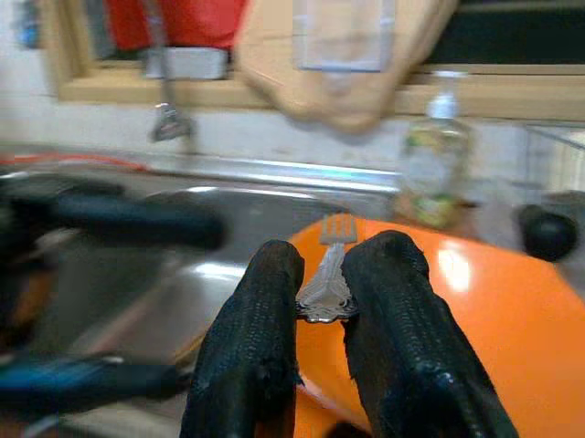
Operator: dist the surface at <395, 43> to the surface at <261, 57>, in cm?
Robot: 20.4 cm.
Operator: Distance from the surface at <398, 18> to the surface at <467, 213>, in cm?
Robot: 28.6 cm.
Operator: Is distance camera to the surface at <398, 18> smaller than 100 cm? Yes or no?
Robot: Yes.
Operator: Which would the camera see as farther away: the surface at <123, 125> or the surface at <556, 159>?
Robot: The surface at <123, 125>.
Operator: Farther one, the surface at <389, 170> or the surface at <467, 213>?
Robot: The surface at <389, 170>.
